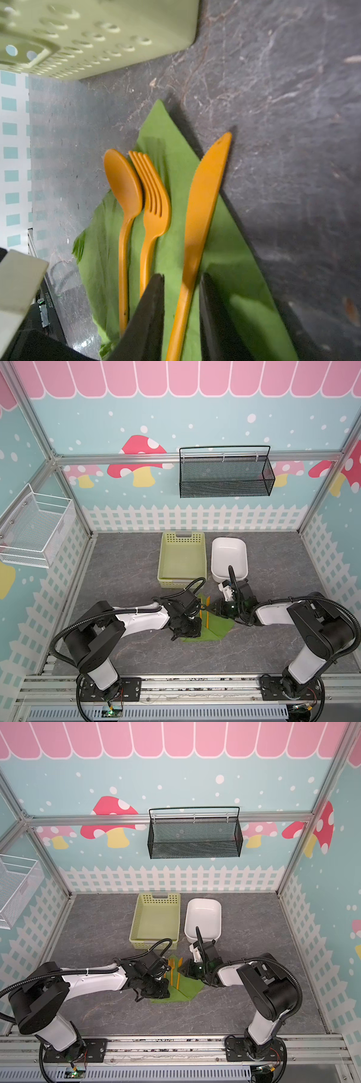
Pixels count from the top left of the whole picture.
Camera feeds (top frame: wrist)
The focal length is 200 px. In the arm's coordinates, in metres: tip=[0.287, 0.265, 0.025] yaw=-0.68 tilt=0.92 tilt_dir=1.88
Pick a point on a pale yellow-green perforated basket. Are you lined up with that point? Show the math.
Pale yellow-green perforated basket: at (72, 33)
Spot straight below the gripper: (188, 283)
Offset right in the picture ≈ -0.030 m
Offset up in the picture ≈ 0.109 m
Picture right, in the arm's axes = (cos(yaw), sin(yaw)) = (cos(-0.68), sin(-0.68)) = (0.778, -0.629)
Picture up, in the arm's axes = (-sin(yaw), cos(yaw)) = (0.629, 0.778)
Move = offset right · picture right + offset up · picture up = -0.030 · (0.778, -0.629) + 0.109 · (0.629, 0.778) = (0.045, 0.104) m
Target = tip + move = (0.287, 0.265) + (0.045, 0.104) = (0.332, 0.369) m
Distance to move = √(0.045² + 0.104²) = 0.113 m
Lined up (within 0.02 m)? 0.113 ≥ 0.02, so no
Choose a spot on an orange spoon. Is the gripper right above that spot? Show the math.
Orange spoon: at (122, 184)
Spot straight below the gripper: (188, 283)
Offset right in the picture ≈ -0.057 m
Offset up in the picture ≈ 0.042 m
Picture right, in the arm's axes = (cos(yaw), sin(yaw)) = (cos(-0.68), sin(-0.68)) = (0.778, -0.629)
Picture up, in the arm's axes = (-sin(yaw), cos(yaw)) = (0.629, 0.778)
Move = offset right · picture right + offset up · picture up = -0.057 · (0.778, -0.629) + 0.042 · (0.629, 0.778) = (-0.018, 0.069) m
Target = tip + move = (0.287, 0.265) + (-0.018, 0.069) = (0.269, 0.334) m
Distance to move = √((-0.018)² + 0.069²) = 0.071 m
Lined up (within 0.02 m)? 0.071 ≥ 0.02, so no
